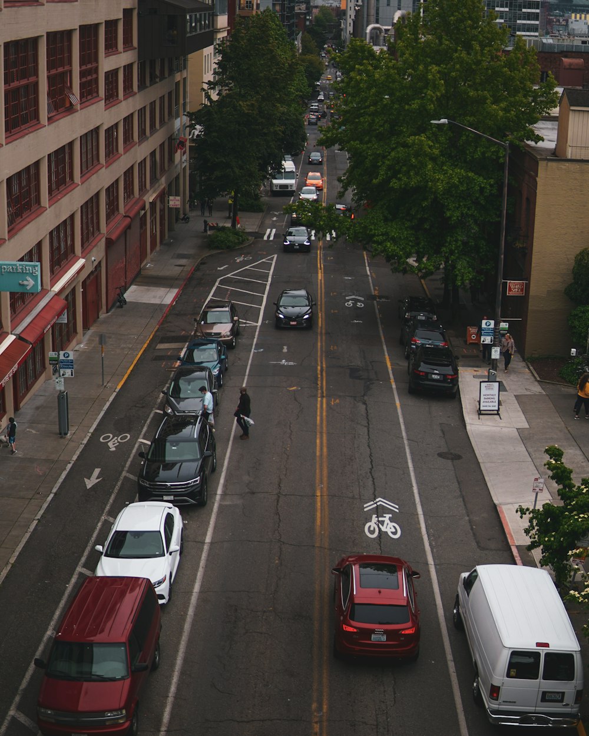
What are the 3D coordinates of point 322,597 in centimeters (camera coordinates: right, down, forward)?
(61, 501, 2139)

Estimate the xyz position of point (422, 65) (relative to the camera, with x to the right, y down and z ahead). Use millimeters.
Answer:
(5467, -12993, 42125)

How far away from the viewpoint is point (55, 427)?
3127cm

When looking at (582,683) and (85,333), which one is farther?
(85,333)

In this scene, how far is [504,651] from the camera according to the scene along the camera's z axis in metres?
16.5

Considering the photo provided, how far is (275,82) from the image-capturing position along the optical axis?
64875 millimetres

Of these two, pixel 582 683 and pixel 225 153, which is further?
pixel 225 153

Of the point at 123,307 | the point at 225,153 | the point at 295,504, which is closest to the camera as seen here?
the point at 295,504

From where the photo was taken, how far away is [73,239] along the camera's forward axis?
39.5 meters

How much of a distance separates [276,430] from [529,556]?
1027cm

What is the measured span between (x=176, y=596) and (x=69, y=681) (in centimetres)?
530

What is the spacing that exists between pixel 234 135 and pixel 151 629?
1886 inches

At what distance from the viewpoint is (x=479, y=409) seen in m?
33.4

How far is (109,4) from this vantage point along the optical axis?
44.7 meters

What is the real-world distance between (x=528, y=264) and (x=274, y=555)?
21.2 m

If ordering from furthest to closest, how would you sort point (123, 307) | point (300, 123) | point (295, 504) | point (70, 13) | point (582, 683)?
point (300, 123)
point (123, 307)
point (70, 13)
point (295, 504)
point (582, 683)

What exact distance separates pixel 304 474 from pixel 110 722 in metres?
12.9

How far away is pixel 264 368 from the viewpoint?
1499 inches

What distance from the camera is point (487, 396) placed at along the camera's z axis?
33.2m

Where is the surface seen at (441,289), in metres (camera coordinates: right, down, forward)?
(7.82, -4.18, 52.28)

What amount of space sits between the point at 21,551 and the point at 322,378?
16.1 meters

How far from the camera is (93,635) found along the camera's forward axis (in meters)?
16.6

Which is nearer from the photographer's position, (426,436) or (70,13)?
(426,436)
